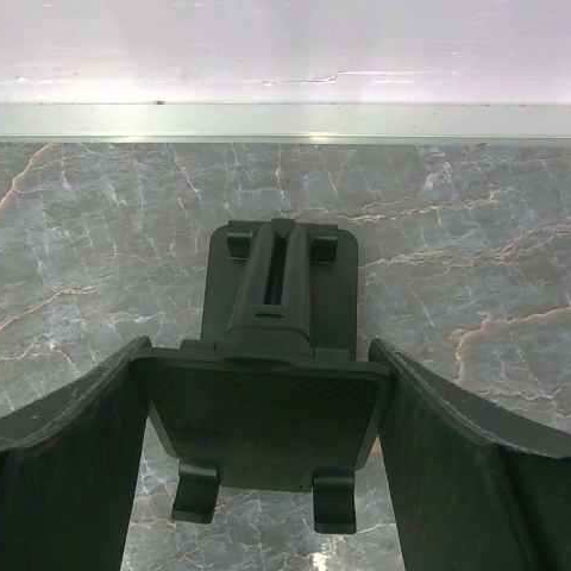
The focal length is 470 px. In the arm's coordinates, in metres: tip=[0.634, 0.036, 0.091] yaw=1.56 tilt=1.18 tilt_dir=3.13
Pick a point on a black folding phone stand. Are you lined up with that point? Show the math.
Black folding phone stand: at (269, 393)
Going straight down, the gripper lands at: (263, 351)
Error right in the picture ≈ 0.002 m
Error up in the picture ≈ -0.015 m
Picture right, in the arm's axes = (cos(yaw), sin(yaw)) = (cos(1.56), sin(1.56)) = (0.011, 1.000)
Picture up, in the arm's axes = (-sin(yaw), cos(yaw)) = (-1.000, 0.011)
Move = error right × picture right + error up × picture up = 0.002 × (0.011, 1.000) + (-0.015) × (-1.000, 0.011) = (0.015, 0.002) m
New position = tip + move = (0.634, 0.036) + (0.015, 0.002) = (0.649, 0.038) m
Length of the move = √(0.015² + 0.002²) = 0.015 m
Lined up (within 0.02 m)? 0.015 < 0.02, so yes
